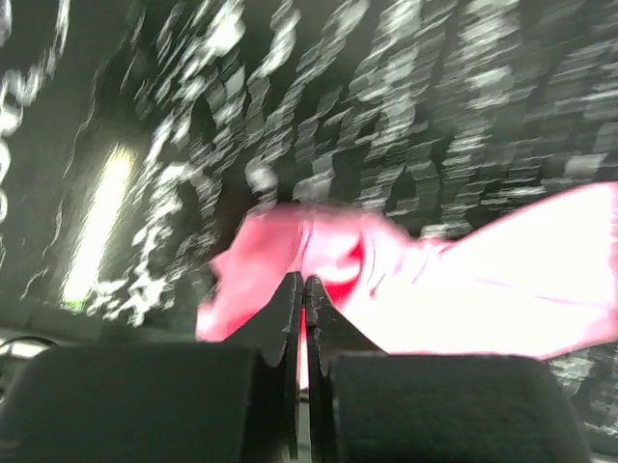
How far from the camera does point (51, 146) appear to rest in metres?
0.319

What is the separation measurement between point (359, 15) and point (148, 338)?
0.388 metres

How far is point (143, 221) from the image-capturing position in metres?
0.350

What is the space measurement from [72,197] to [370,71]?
313 millimetres

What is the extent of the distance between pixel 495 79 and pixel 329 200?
0.825ft

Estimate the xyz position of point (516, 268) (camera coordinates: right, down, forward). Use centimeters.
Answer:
(27.1, 4.4, 49.2)

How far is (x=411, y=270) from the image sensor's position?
0.439m

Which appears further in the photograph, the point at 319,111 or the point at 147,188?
the point at 319,111

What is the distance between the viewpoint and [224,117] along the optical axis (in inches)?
14.09

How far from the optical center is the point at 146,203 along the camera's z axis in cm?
34.8

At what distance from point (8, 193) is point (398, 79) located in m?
0.386

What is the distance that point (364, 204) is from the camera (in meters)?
0.413

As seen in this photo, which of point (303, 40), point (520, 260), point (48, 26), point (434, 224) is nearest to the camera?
point (48, 26)

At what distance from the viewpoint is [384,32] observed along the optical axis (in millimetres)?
393

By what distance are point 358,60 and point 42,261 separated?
1.174 ft

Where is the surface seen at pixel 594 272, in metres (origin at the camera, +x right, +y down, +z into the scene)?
(0.411, 0.054, 0.538)

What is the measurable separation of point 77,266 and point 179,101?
6.95 inches

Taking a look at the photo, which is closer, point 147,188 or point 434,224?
point 147,188

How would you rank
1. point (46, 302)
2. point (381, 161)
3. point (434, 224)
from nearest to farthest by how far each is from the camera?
point (46, 302) → point (381, 161) → point (434, 224)

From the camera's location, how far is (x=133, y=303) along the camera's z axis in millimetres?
358

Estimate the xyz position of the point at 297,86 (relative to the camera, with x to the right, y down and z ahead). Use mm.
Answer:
(-13, -148, 374)

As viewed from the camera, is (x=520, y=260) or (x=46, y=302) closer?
(x=46, y=302)

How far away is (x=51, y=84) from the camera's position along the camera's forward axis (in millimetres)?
312
